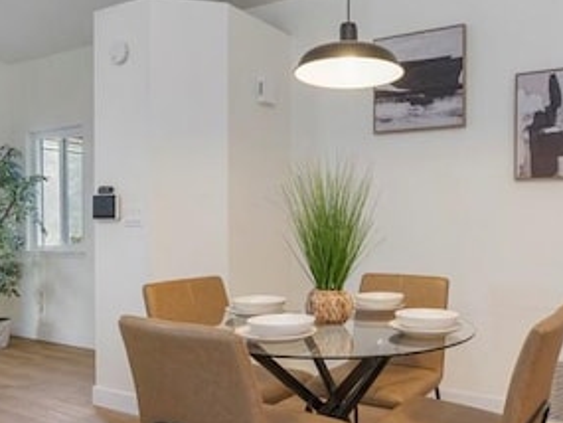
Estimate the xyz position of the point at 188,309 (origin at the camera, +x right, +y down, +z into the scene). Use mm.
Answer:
(-411, 451, 2512)

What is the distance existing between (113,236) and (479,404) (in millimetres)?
2490

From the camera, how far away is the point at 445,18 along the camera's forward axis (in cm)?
326

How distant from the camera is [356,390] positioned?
79.7 inches

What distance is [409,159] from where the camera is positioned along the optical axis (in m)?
3.40

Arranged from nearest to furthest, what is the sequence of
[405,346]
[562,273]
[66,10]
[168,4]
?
[405,346] → [562,273] → [168,4] → [66,10]

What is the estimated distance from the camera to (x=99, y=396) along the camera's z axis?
3539 mm

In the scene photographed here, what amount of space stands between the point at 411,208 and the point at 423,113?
601 millimetres

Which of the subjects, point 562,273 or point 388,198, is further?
point 388,198

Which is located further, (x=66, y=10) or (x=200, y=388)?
(x=66, y=10)

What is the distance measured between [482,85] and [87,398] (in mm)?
3217

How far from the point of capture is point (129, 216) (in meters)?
3.48

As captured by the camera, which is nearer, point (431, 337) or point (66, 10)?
point (431, 337)

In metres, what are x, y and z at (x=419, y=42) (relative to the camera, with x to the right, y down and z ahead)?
(0.88, -1.06, 3.33)

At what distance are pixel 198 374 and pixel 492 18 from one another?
2730 millimetres

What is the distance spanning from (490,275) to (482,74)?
120 centimetres

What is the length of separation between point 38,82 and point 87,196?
4.47ft

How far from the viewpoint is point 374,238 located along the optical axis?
11.5ft

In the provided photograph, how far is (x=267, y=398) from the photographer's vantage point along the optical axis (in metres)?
2.29

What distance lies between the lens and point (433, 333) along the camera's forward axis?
6.01 ft

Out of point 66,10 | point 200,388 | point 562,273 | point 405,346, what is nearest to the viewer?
point 200,388

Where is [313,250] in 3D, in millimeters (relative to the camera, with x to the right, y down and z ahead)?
(135, 153, 2108)

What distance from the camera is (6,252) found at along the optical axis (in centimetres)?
527
